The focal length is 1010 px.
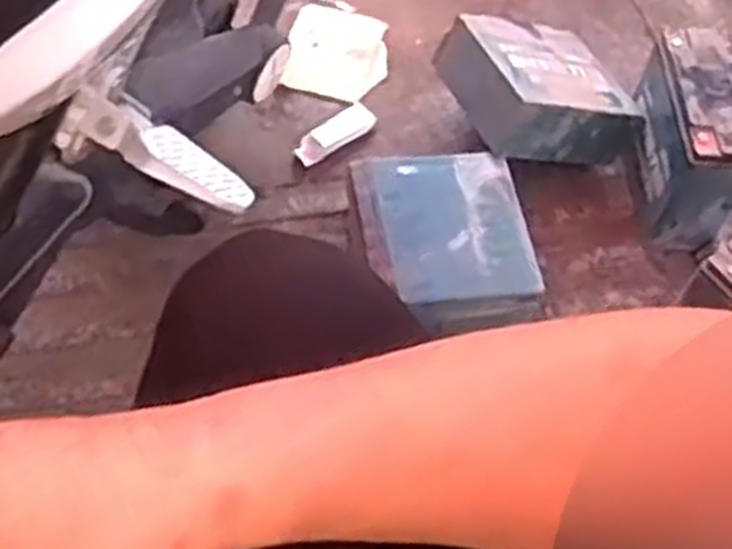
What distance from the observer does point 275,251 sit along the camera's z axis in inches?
20.58

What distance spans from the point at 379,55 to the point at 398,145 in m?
0.151

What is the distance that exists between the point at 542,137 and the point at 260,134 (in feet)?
1.058

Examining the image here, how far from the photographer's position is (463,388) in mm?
356

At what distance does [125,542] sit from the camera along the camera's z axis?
315 mm

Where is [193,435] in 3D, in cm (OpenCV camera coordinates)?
(-5.5, 5.1, 32.6)

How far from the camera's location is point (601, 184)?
1.214 meters

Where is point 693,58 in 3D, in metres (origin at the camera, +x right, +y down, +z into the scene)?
(0.354, -0.234, 1.089)

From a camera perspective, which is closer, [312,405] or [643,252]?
[312,405]

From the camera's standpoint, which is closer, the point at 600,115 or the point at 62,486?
the point at 62,486

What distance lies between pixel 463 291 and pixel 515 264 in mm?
62

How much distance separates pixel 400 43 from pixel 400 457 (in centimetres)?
103.1

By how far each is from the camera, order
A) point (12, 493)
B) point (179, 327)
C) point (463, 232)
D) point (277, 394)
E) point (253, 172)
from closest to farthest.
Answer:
1. point (12, 493)
2. point (277, 394)
3. point (179, 327)
4. point (463, 232)
5. point (253, 172)

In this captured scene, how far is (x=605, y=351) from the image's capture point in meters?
0.386

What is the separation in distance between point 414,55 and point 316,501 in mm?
1017

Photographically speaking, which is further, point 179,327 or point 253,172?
point 253,172

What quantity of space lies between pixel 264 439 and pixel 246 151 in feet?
2.782

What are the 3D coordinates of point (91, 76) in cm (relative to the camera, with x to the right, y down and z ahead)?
(-17.8, -12.8, 64.5)

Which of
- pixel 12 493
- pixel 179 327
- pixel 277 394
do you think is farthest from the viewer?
pixel 179 327

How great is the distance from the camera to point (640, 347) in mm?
393

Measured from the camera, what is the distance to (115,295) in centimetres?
105.3

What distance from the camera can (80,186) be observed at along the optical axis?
74.2 centimetres

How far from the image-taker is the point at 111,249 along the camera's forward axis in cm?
106.0
